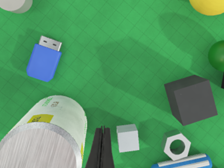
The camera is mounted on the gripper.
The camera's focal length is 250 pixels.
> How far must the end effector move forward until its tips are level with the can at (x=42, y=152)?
roughly 2.1 inches
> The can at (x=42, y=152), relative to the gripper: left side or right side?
left
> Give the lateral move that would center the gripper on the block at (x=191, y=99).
3.5 inches to the right
